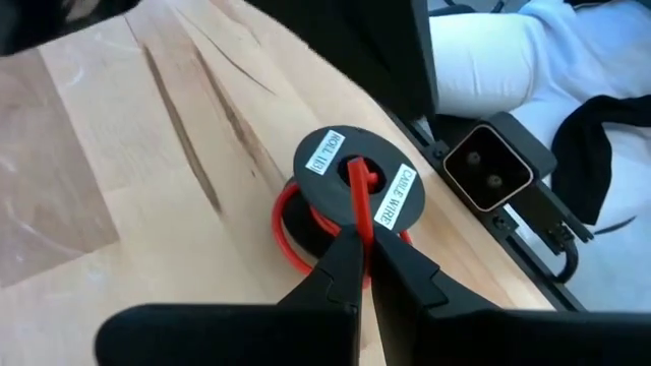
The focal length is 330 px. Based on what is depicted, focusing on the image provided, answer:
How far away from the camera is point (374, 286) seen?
88mm

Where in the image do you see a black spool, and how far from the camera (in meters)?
(338, 191), 0.147 meters

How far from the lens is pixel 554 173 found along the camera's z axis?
0.40m

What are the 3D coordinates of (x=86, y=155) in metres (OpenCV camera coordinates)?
(-0.127, -0.016, 0.171)

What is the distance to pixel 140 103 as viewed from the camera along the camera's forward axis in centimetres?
19.6

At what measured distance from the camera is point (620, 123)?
1.389 feet

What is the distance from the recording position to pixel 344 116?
232 mm

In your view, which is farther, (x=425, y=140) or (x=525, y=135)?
(x=425, y=140)

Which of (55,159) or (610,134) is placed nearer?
(55,159)

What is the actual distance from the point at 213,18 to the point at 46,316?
0.22 meters

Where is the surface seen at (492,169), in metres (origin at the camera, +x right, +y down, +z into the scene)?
(0.094, -0.010, 0.188)

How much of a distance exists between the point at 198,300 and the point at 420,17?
14.1 cm

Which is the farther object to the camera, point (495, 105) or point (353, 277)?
point (495, 105)

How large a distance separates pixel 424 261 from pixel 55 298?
0.494 ft

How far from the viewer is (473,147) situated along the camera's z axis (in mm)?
191

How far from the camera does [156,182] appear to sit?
0.566 feet

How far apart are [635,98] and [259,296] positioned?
1.773ft

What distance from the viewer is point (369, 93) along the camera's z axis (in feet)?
0.30
